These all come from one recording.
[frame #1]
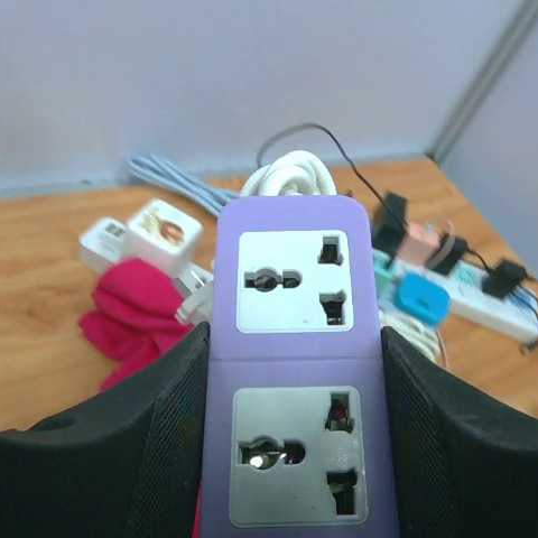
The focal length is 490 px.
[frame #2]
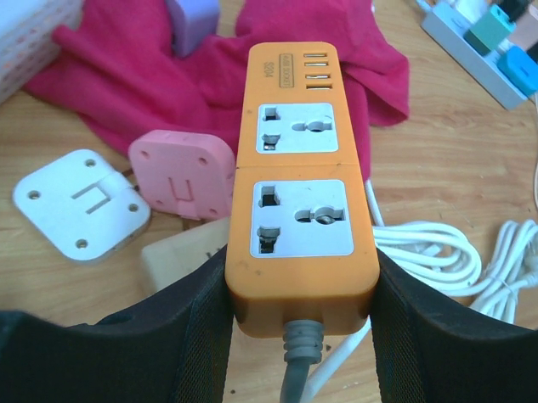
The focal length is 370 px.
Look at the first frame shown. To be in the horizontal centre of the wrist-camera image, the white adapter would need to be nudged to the right.
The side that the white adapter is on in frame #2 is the left.
